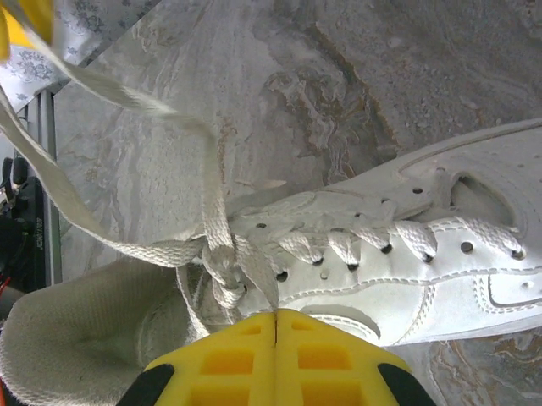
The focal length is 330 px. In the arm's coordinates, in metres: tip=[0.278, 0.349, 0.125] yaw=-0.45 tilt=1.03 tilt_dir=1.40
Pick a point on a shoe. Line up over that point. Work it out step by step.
Shoe: pixel (417, 249)
Where the gripper would land: (357, 357)
Gap right in the image: about 0.041 m
Gap up in the image: about 0.025 m
Image right, in the arm's axes = (cos(yaw), sin(yaw)) = (cos(-0.45), sin(-0.45)) = (0.900, -0.435)
Image up, in the arm's axes = (-sin(yaw), cos(yaw)) = (0.435, 0.900)
Move = gap right * image right + gap up * image up = 0.041 * (0.900, -0.435) + 0.025 * (0.435, 0.900) = (0.048, 0.005) m
New position = tip + move = (0.278, 0.349) + (0.048, 0.005) = (0.326, 0.354) m
Distance to move = sqrt(0.048^2 + 0.005^2) = 0.048 m
Lined up to begin with (within 0.02 m)? 0.048 >= 0.02, so no
